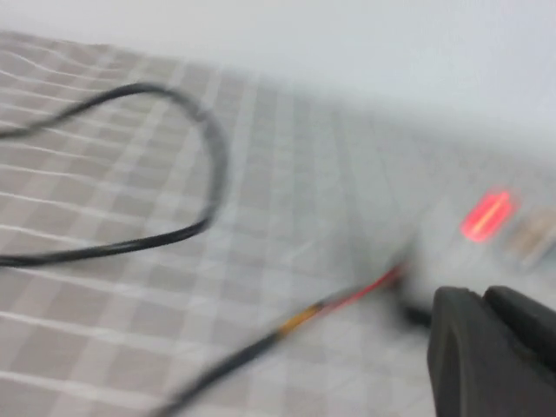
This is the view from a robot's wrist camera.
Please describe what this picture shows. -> The picture shows black cabling lying on a pale grey surface with lighter lines, a blurry whitish object with a bright red part at the right, and a dark gripper finger at the lower right.
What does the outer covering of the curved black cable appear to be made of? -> It appears to be made of flexible plastic or rubber.
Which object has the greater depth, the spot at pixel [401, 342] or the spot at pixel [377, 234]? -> The spot at pixel [377, 234] is the more distant one.
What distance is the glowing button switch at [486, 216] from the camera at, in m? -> It's about 0.356m away.
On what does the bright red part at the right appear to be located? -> On the blurry whitish object
